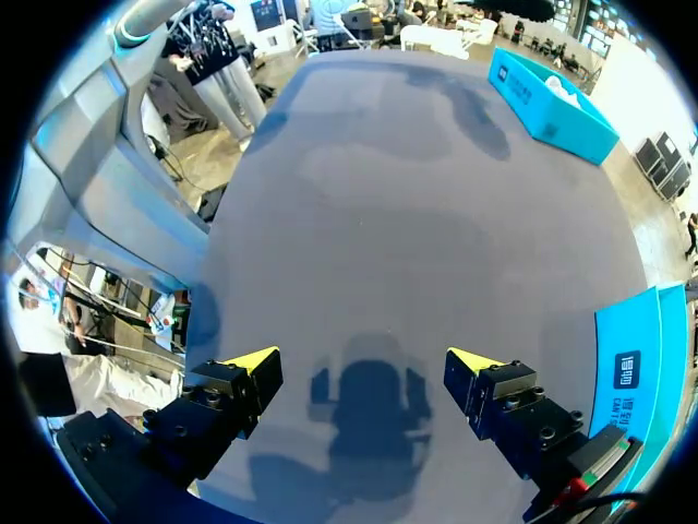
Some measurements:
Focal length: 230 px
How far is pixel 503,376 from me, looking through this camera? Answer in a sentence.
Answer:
That's 66 mm.
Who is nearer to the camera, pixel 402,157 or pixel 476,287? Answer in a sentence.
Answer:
Pixel 476,287 is nearer.
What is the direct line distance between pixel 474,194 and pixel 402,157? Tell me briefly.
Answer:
Around 131 mm.
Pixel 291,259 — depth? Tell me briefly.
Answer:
About 289 mm.
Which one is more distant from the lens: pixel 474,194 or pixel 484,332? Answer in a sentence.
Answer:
My answer is pixel 474,194.
